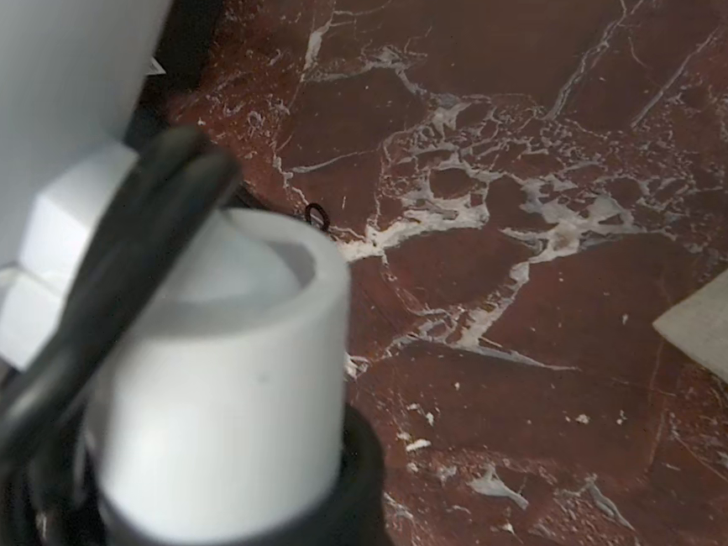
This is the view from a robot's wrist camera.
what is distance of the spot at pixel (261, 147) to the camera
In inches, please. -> Estimated at 16.0 inches.
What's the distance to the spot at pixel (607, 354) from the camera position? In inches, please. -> 12.4 inches.
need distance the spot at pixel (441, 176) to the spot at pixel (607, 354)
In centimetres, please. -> About 12.6 centimetres, straight-line.
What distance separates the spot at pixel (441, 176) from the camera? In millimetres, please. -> 366 millimetres.
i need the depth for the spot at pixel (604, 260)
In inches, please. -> Looks like 13.0 inches.
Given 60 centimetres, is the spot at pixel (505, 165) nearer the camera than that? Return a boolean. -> true
